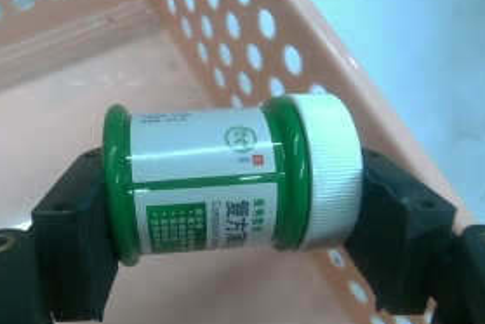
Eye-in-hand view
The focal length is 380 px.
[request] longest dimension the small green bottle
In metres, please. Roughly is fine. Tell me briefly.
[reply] 0.05 m.
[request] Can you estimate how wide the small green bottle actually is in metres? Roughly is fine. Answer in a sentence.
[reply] I'd estimate 0.03 m.
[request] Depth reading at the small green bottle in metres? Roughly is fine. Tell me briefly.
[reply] About 0.07 m.
